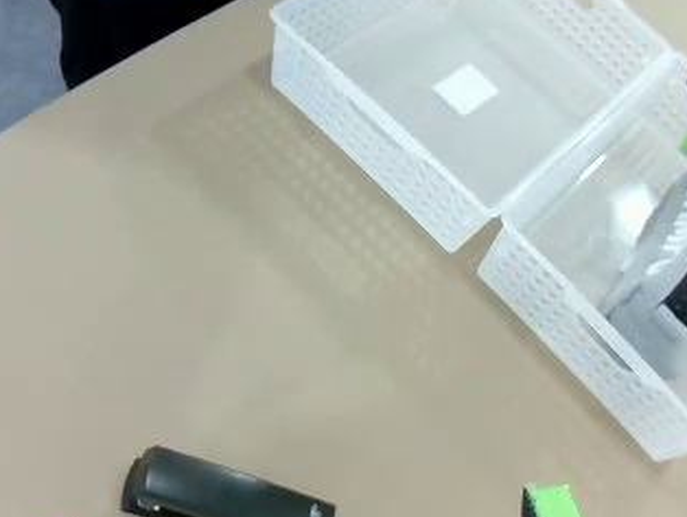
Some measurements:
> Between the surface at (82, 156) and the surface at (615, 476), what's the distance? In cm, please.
approx. 43.7 cm
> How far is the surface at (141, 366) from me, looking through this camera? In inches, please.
approx. 18.7 in
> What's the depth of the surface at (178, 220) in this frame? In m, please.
approx. 0.529 m
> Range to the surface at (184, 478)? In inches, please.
approx. 15.6 in
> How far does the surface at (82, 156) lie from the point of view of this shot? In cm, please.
approx. 53.4 cm
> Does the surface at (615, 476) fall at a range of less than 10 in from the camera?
no
